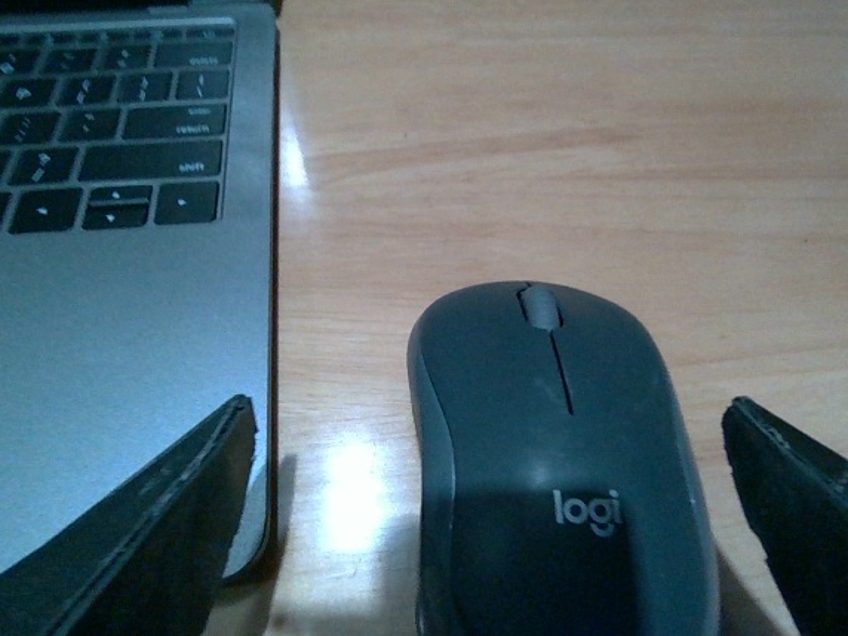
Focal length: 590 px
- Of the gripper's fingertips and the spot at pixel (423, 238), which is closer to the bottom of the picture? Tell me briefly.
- The gripper's fingertips are closer to the bottom edge than the spot at pixel (423, 238).
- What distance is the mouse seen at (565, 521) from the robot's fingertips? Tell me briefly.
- About 21 mm straight-line.
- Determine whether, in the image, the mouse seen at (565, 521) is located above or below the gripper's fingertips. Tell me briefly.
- In the image, the mouse seen at (565, 521) is below the gripper's fingertips.
